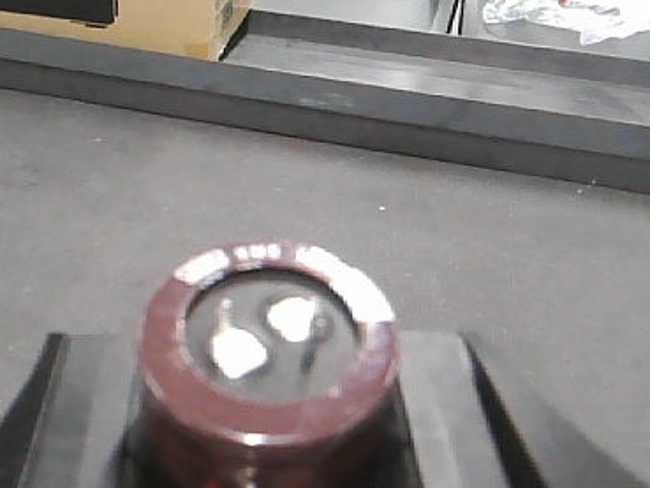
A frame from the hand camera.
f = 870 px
Question: Between point [642, 251] and the raised dark rail at pixel [280, 103], how far is it?
Answer: Approx. 383 mm.

Question: Let me know the depth of point [555, 436].
Answer: Approx. 97 mm.

Question: Give me the depth of point [104, 67].
Answer: Approx. 939 mm.

Question: Which has the lower depth value, point [96, 420] or the raised dark rail at pixel [280, 103]?
Answer: Point [96, 420].

Question: What's the depth to point [642, 251]?
Answer: Approx. 833 mm.

Question: Give an estimate of the distance between point [590, 57] and point [96, 420].
Answer: Approx. 1122 mm.

Question: For point [590, 57] and point [538, 384], whose distance to the camera is larger?
Answer: Point [590, 57].

Question: I'm wondering how far point [104, 67] is from point [555, 436].
Answer: Approx. 909 mm.

